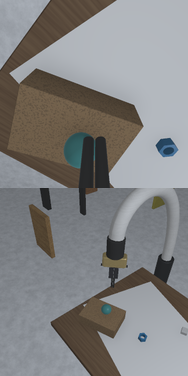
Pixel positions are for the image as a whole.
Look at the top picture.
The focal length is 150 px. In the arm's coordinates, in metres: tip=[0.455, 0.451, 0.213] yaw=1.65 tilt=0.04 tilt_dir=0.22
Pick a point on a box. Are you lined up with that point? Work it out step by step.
Box: pixel (67, 114)
Going straight down, the gripper lands at: (94, 73)
Offset right in the picture ≈ -0.034 m
Offset up in the picture ≈ -0.037 m
Picture right, in the arm's axes = (cos(yaw), sin(yaw)) = (cos(1.65), sin(1.65)) = (-0.079, 0.997)
Picture up, in the arm's axes = (-sin(yaw), cos(yaw)) = (-0.997, -0.079)
Move = offset right × picture right + offset up × picture up = -0.034 × (-0.079, 0.997) + (-0.037) × (-0.997, -0.079) = (0.040, -0.031) m
Goal = tip + move = (0.455, 0.451) + (0.040, -0.031) = (0.495, 0.420) m
Length of the move = √(0.040² + (-0.031)²) = 0.051 m
Lined up (within 0.02 m)? 0.051 ≥ 0.02, so no
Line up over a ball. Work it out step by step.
Ball: pixel (75, 149)
Going straight down, the gripper lands at: (94, 73)
Offset right in the picture ≈ -0.022 m
Offset up in the picture ≈ -0.059 m
Picture right, in the arm's axes = (cos(yaw), sin(yaw)) = (cos(1.65), sin(1.65)) = (-0.079, 0.997)
Picture up, in the arm's axes = (-sin(yaw), cos(yaw)) = (-0.997, -0.079)
Move = offset right × picture right + offset up × picture up = -0.022 × (-0.079, 0.997) + (-0.059) × (-0.997, -0.079) = (0.061, -0.017) m
Goal = tip + move = (0.455, 0.451) + (0.061, -0.017) = (0.516, 0.434) m
Length of the move = √(0.061² + (-0.017)²) = 0.063 m
Lined up before the move (within 0.02 m)? 0.063 ≥ 0.02, so no
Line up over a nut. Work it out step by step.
Nut: pixel (165, 144)
Going straight down, the gripper lands at: (94, 73)
Offset right in the picture ≈ 0.133 m
Offset up in the picture ≈ -0.134 m
Picture right, in the arm's axes = (cos(yaw), sin(yaw)) = (cos(1.65), sin(1.65)) = (-0.079, 0.997)
Picture up, in the arm's axes = (-sin(yaw), cos(yaw)) = (-0.997, -0.079)
Move = offset right × picture right + offset up × picture up = 0.133 × (-0.079, 0.997) + (-0.134) × (-0.997, -0.079) = (0.123, 0.143) m
Goal = tip + move = (0.455, 0.451) + (0.123, 0.143) = (0.578, 0.594) m
Length of the move = √(0.123² + 0.143²) = 0.189 m
Lined up before the move (within 0.02 m)? 0.189 ≥ 0.02, so no
